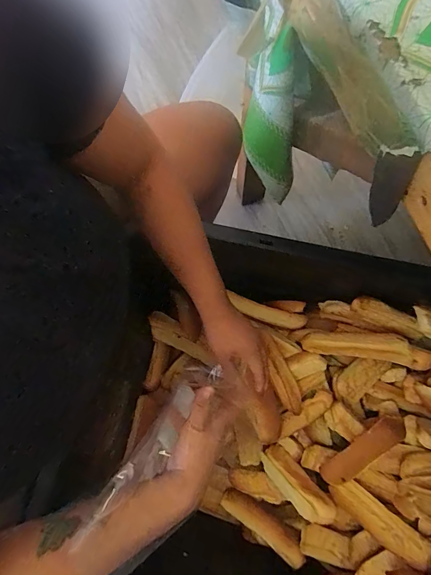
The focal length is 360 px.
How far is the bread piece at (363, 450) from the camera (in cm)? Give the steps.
Edges: (324, 481), (402, 421)
Real span: about 14.2 cm
Span in pixels = sqrt((402 - 324)^2 + (481 - 421)^2) = 98 px
Depth = focal length * real span / span in pixels = 360 * 14.2 / 98 = 52.2 cm
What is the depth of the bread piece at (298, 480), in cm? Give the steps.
Edges: (264, 451), (331, 524)
Real span: about 15.4 cm
Span in pixels = sqrt((331 - 264)^2 + (524 - 451)^2) = 99 px
Depth = focal length * real span / span in pixels = 360 * 15.4 / 99 = 56.0 cm
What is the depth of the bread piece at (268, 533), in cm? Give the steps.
Edges: (225, 492), (305, 561)
Real span: about 16.8 cm
Span in pixels = sqrt((305 - 225)^2 + (561 - 492)^2) = 106 px
Depth = focal length * real span / span in pixels = 360 * 16.8 / 106 = 57.1 cm
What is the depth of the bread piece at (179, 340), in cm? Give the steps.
Edges: (149, 321), (215, 358)
Real span: about 13.1 cm
Span in pixels = sqrt((215 - 149)^2 + (358 - 321)^2) = 76 px
Depth = focal length * real span / span in pixels = 360 * 13.1 / 76 = 62.1 cm
